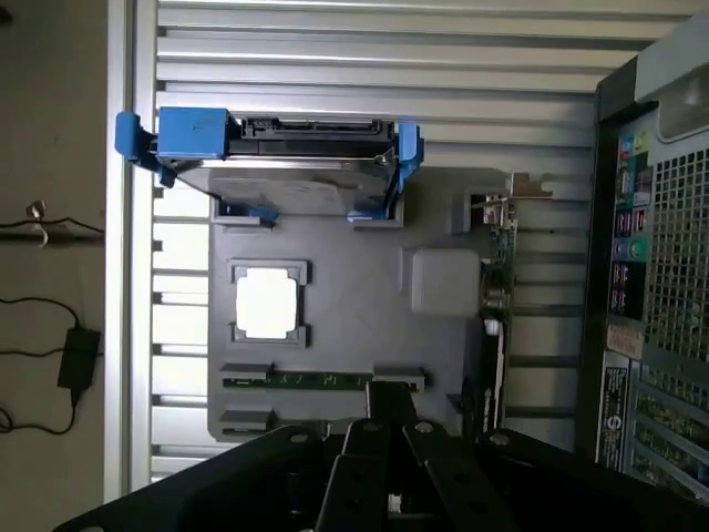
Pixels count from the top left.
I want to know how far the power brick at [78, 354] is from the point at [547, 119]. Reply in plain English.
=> Straight-line distance, the power brick at [78, 354] to the point at [547, 119]: 1315 mm.
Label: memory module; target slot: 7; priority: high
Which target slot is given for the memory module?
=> The target slot for the memory module is 7.
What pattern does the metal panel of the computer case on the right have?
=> It has a grid of many small holes.
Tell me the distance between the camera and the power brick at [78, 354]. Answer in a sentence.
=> From the lens, the power brick at [78, 354] is about 1204 mm away.
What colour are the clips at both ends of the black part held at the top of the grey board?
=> Blue
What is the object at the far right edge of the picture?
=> It is a desktop computer case, seen from the side with its ports.
